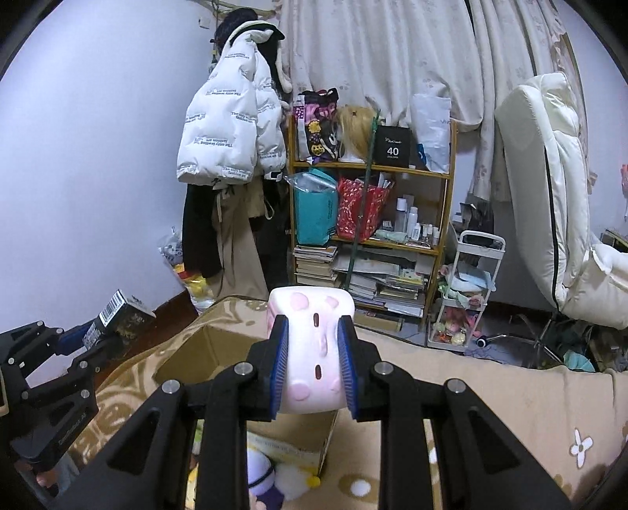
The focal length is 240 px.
What is the true 3D distance from the surface at (306, 359) to the surface at (162, 345) in m? Just the number.

0.527

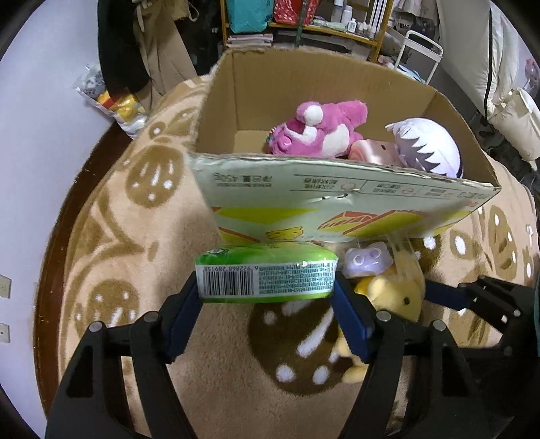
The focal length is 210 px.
What is the true 3D distance from the surface at (162, 331) to the surface at (267, 215) in m? Just the number.

0.085

